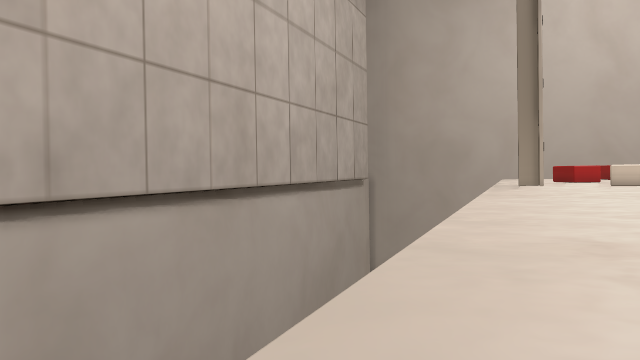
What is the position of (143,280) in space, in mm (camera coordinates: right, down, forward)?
(-413, 235, 1397)

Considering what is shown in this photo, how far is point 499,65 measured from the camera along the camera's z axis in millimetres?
3256

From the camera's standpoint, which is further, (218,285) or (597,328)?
(218,285)

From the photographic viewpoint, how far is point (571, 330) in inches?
6.71

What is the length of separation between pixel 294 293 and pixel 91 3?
4.720 feet

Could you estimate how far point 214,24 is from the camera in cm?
166.3

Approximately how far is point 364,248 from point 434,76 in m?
1.050

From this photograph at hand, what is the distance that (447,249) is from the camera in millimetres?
346

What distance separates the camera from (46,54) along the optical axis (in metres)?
1.069

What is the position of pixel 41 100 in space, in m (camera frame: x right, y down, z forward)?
(-0.493, -0.141, 1.056)

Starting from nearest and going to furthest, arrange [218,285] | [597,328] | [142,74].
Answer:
[597,328] → [142,74] → [218,285]

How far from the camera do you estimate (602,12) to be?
3.090 m

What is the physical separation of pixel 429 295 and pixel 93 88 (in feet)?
3.628

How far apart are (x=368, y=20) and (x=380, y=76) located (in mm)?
337

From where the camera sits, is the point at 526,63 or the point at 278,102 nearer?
the point at 526,63

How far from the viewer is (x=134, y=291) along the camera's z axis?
136.4 cm

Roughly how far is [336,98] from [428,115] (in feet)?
2.671

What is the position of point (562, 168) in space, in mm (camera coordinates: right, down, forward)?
(735, -35, 1808)

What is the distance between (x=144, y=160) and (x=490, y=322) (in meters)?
1.250

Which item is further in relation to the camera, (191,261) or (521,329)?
(191,261)

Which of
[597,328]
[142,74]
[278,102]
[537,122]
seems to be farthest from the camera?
[278,102]

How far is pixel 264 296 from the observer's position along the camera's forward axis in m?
2.056

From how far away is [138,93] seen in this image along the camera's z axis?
1326mm
